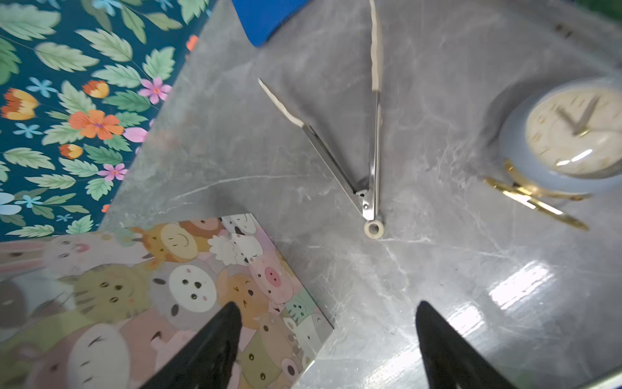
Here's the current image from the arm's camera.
What's the distance to point (452, 95) from the camera position? Reply in plain English. -> From the viewpoint of this photo, point (452, 95) is 0.243 metres away.
Point (190, 115) and point (518, 60): which is further from the camera? Reply in plain English. -> When point (190, 115) and point (518, 60) are compared by camera distance, the farther is point (190, 115).
What's the camera's distance to point (111, 202)? Reply in plain English. -> Measured from the camera, point (111, 202) is 0.617 metres away.
